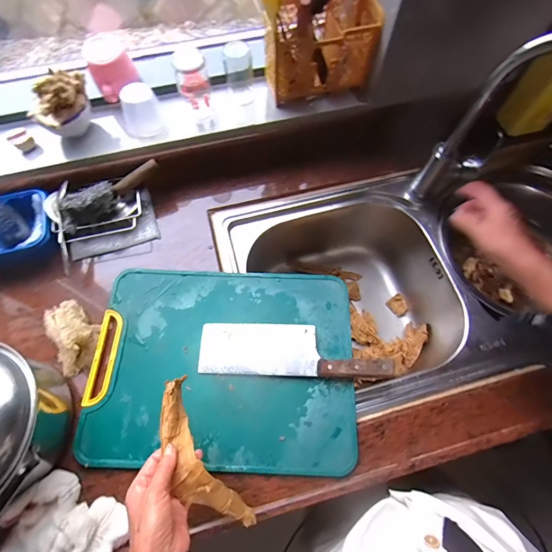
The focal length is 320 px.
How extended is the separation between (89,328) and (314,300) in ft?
1.209

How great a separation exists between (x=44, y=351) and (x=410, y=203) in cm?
70.9

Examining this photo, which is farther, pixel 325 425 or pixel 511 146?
pixel 511 146

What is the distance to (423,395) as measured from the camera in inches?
19.59

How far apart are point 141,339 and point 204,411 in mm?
154

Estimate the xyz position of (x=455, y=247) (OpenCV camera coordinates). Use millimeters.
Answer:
(375, -59, 675)

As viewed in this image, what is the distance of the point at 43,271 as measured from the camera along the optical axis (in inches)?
23.30

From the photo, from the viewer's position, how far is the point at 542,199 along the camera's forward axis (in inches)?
26.75

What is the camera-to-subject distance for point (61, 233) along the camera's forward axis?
0.550 m

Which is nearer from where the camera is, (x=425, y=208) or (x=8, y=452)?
(x=8, y=452)

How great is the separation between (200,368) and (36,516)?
265 mm

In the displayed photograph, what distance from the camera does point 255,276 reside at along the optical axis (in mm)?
560

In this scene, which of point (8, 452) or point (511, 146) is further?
point (511, 146)

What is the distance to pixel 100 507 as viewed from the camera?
1.392ft

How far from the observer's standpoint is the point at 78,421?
0.468 m

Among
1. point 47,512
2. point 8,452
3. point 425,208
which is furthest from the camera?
point 425,208

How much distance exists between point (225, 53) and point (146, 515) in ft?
2.178

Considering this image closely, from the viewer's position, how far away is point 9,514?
39.9 cm

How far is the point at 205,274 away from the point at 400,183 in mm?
432

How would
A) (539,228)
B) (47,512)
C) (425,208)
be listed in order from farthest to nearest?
(539,228) → (425,208) → (47,512)

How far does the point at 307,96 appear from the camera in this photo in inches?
24.56

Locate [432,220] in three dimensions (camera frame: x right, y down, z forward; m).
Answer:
(0.314, -0.112, 0.648)

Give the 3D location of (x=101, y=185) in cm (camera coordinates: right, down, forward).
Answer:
(-29.9, -15.5, 55.5)
